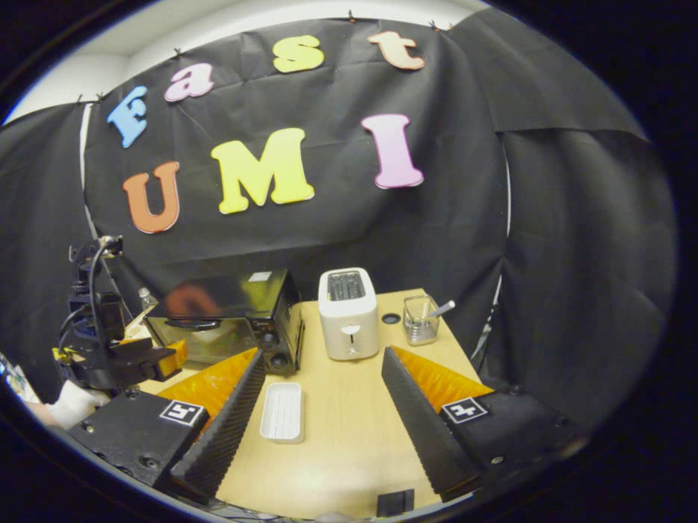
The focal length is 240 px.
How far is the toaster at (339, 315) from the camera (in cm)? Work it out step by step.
Physical span ≈ 11.4 cm
Opposite edges: (320, 318), (377, 310)
Span in pixels = sqrt((377 - 320)^2 + (318 - 310)^2) = 58 px
Depth = focal length * physical span / span in pixels = 240 * 11.4 / 58 = 47.2 cm
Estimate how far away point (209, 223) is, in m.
0.846
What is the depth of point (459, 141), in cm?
64.3
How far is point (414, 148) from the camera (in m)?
0.679
